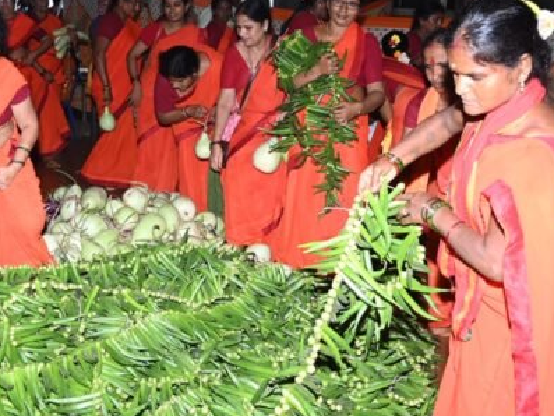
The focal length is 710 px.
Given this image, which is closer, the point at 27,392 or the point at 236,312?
the point at 27,392

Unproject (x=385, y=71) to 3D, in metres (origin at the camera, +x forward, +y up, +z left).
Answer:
(4.81, 0.91, -0.72)

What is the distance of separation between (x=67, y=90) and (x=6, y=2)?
213cm

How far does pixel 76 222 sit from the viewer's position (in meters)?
3.68

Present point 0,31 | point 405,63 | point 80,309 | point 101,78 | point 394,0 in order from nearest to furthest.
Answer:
point 80,309, point 0,31, point 405,63, point 101,78, point 394,0

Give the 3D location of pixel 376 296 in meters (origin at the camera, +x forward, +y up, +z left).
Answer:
(1.63, -0.20, -0.22)

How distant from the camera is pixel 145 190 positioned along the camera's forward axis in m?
4.08

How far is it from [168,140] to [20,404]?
4.36 meters

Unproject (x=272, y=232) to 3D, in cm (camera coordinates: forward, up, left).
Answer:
(442, -15, 3)

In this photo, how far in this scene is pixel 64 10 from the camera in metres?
8.31

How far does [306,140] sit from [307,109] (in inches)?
6.6

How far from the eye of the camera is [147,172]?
5.73 m

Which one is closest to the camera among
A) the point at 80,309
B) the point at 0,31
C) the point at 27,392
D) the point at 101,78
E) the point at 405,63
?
the point at 27,392

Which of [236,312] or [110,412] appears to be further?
[236,312]

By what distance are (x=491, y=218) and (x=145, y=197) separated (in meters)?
2.47

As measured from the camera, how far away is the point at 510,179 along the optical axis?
1.76 m

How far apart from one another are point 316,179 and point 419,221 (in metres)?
2.09

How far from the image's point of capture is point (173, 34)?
18.5 ft

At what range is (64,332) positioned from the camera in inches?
65.0

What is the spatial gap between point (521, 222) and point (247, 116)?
8.73 ft

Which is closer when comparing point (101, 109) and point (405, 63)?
point (405, 63)

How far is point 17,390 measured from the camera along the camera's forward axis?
1424mm

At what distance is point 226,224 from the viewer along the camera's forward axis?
4.46m
